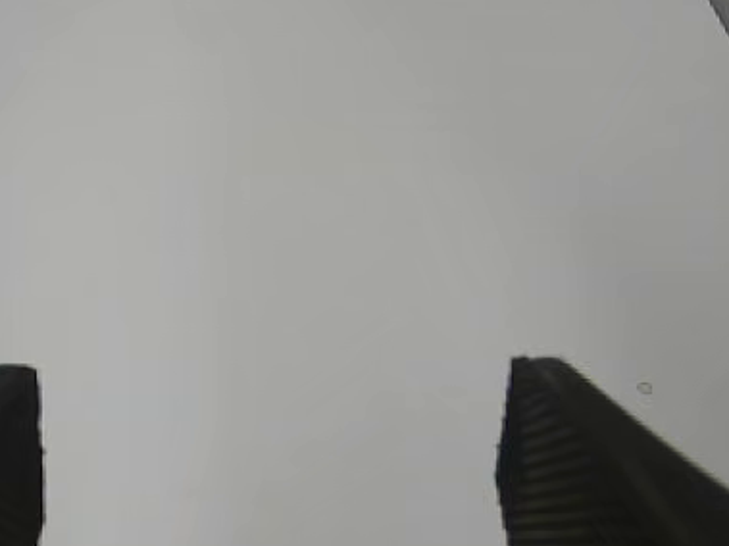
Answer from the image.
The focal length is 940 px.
Input: Give me the range from the camera to the spot at x=376, y=541. No need to be exact. Say it as you would aloud.
Output: Thirty-six centimetres
Input: Determine whether the spot at x=56, y=68 is located at a distance greater than 90 centimetres from the camera.
Output: No
Input: Depth check: which is nearer the camera, the spot at x=604, y=181 or the spot at x=345, y=520?
Output: The spot at x=345, y=520
Input: Of the spot at x=124, y=45 and the spot at x=722, y=343, which one is farther from the camera?
Output: The spot at x=124, y=45
